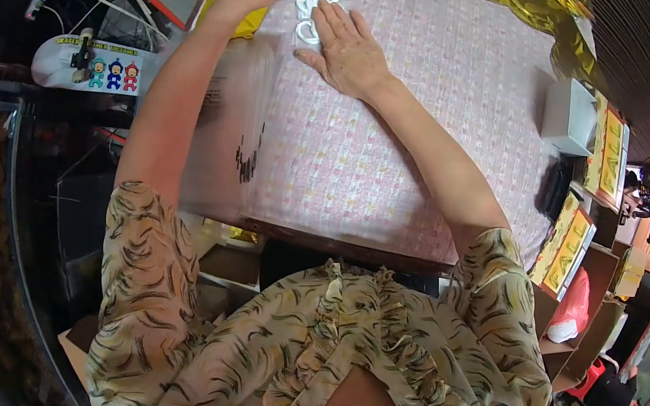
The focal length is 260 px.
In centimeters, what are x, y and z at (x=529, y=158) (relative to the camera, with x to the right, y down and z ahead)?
(35.8, -7.4, 34.9)

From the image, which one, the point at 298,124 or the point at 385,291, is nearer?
the point at 385,291

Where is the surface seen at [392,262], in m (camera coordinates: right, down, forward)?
(0.100, 0.090, 0.375)

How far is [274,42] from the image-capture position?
0.338 metres

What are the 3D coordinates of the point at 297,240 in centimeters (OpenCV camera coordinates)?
(-3.8, 5.3, 36.9)

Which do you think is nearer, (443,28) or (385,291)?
(385,291)

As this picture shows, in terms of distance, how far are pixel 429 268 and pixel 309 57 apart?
1.186ft

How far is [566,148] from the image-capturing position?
32.4 cm

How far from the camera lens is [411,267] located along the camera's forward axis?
1.236 ft

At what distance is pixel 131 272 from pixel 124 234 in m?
0.038

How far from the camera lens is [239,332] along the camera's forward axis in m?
0.193

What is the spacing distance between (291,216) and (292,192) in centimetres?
3.5

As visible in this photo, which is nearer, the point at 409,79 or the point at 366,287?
the point at 366,287

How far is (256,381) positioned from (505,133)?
0.471 metres

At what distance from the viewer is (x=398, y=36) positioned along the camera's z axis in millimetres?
336

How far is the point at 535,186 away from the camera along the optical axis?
1.168ft

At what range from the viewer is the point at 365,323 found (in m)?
0.248

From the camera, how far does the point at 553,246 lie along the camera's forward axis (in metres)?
0.359

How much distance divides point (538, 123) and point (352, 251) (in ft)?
1.332

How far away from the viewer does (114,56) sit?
603mm

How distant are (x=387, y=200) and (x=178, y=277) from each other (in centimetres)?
28.6
